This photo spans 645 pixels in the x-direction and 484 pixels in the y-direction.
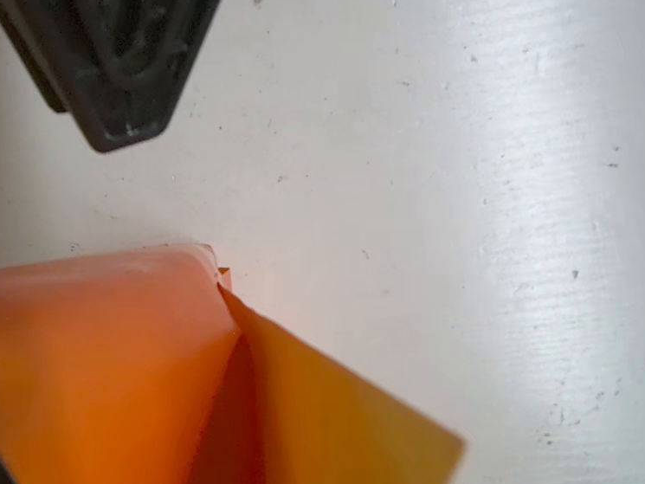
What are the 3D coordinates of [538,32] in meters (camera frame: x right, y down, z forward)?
(0.091, -0.085, 0.265)

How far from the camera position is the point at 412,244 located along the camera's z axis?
10.40 inches

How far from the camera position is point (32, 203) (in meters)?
0.250

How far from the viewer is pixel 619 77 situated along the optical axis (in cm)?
26.9

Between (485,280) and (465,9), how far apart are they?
111mm

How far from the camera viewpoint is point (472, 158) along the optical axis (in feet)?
0.869

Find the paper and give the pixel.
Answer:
[109, 368]

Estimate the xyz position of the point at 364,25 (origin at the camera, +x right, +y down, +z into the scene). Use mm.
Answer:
(17, -89, 258)

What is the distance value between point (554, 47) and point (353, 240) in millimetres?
117

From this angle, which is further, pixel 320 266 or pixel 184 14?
pixel 320 266

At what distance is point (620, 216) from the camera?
0.271 metres

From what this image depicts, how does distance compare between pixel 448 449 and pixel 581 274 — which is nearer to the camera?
pixel 448 449

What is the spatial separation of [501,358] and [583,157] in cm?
9.0

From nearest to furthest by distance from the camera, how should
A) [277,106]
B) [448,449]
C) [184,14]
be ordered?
1. [448,449]
2. [184,14]
3. [277,106]

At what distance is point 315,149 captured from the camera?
0.259m

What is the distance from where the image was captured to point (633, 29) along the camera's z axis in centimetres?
26.8

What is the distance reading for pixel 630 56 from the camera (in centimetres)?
26.9

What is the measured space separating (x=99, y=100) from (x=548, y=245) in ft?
0.729
